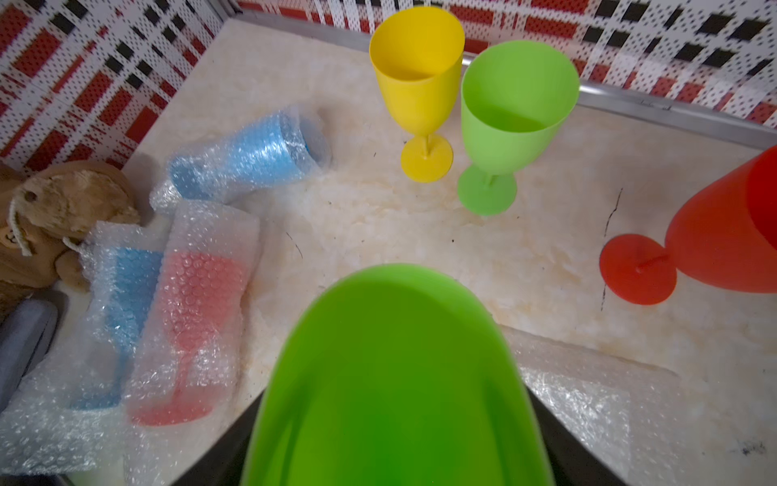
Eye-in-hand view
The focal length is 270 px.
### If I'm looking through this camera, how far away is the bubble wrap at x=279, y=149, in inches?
13.6 in

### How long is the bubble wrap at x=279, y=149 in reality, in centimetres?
24.0 cm

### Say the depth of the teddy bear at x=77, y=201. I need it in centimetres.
37.5 cm

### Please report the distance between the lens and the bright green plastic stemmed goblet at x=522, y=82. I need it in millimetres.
239 mm

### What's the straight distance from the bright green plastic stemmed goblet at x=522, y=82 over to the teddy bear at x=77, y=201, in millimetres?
571 mm

